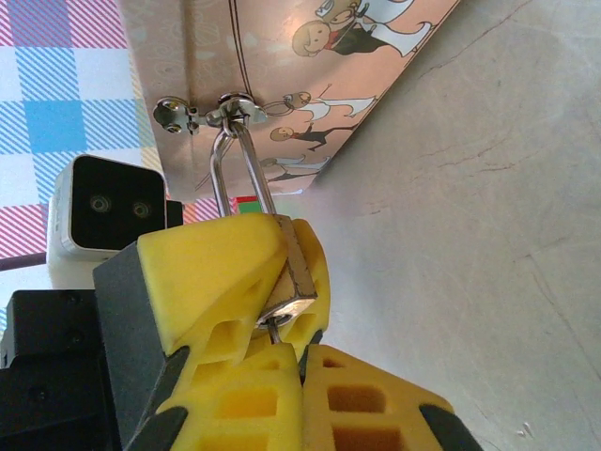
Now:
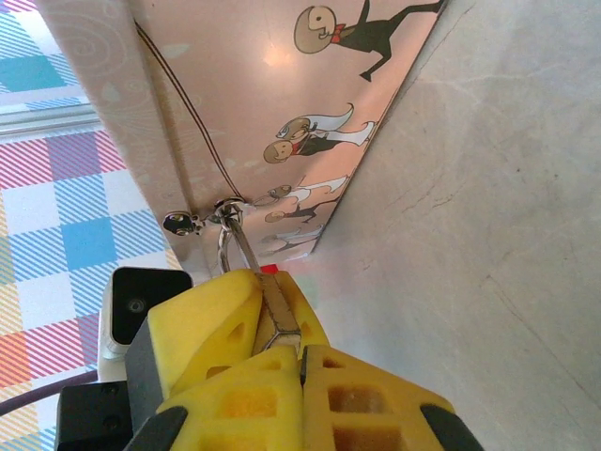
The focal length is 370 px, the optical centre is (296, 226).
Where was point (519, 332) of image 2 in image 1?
[547, 315]
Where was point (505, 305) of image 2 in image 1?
[539, 287]
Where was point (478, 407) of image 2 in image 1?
[471, 367]
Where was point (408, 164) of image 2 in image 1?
[462, 117]
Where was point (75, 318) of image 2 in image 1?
[39, 205]
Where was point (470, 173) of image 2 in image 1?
[545, 145]
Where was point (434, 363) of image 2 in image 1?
[432, 318]
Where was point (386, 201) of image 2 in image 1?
[421, 150]
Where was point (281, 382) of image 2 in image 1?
on the gripper
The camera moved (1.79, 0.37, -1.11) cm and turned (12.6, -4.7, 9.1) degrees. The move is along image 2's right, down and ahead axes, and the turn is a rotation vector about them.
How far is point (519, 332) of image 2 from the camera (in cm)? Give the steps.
Match in image 1: (547, 315)
Lens distortion: small
Without the rotation = (547, 315) rotated by (-12.6, 4.7, -9.1) degrees = (635, 365)
Parallax in x = 635 - 519 = 116 px
Pixels from centre = 635 - 296 = 339 px
Depth = (focal length * move right - pixels from centre * move ahead) / parallax = (370 * 1.79 - 339 * (-1.11)) / 116 = (662.3 - (-376.29)) / 116 = 1038.59 / 116 = 9.0 cm
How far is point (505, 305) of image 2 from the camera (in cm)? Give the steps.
Match in image 1: (539, 287)
Lens distortion: small
Without the rotation = (539, 287) rotated by (-12.6, 4.7, -9.1) degrees = (614, 334)
Parallax in x = 614 - 505 = 109 px
Pixels from centre = 614 - 296 = 318 px
Depth = (focal length * move right - pixels from centre * move ahead) / parallax = (370 * 1.79 - 318 * (-1.11)) / 109 = (662.3 - (-352.98)) / 109 = 1015.28 / 109 = 9.3 cm
